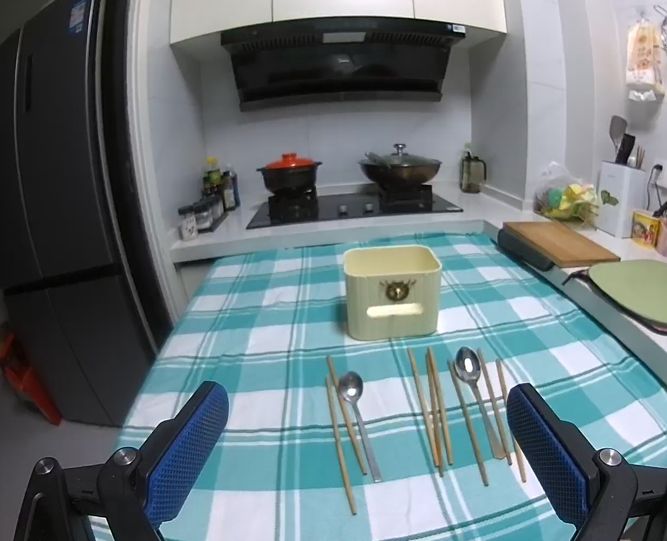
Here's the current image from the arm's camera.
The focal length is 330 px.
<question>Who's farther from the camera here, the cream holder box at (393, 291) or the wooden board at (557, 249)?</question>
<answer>The wooden board is farther.</answer>
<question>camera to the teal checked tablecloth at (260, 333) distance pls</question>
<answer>Close to 61.3 cm.</answer>
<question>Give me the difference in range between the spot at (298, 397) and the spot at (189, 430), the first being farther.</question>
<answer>Something like 36.9 cm.</answer>
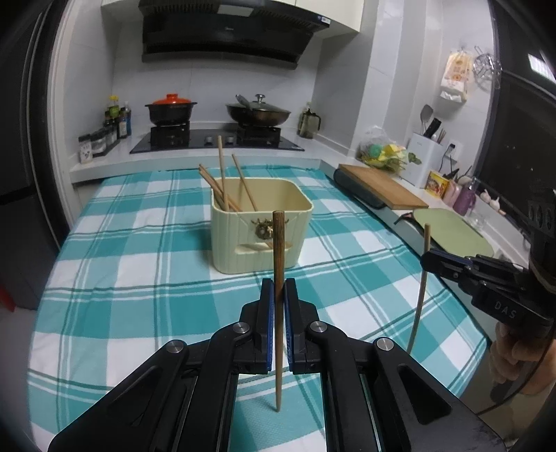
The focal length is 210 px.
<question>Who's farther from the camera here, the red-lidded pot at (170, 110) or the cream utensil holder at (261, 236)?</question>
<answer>The red-lidded pot is farther.</answer>
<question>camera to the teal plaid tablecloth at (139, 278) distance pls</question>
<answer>Close to 30.8 cm.</answer>
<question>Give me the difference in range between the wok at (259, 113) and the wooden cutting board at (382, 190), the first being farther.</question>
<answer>Something like 21.6 cm.</answer>
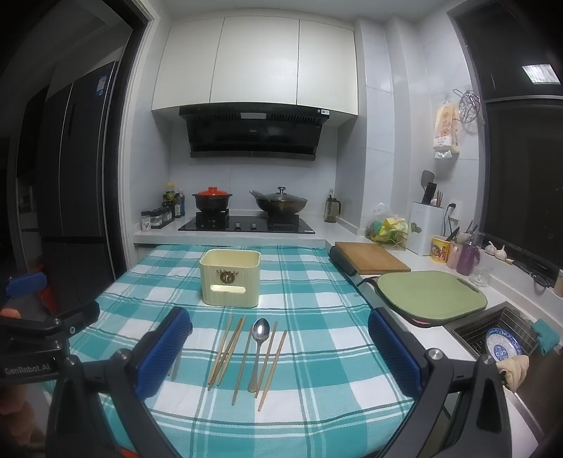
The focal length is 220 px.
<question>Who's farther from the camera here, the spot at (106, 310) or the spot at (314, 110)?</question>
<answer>The spot at (314, 110) is farther.</answer>
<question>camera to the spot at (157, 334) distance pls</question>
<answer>Close to 8.1 cm.</answer>
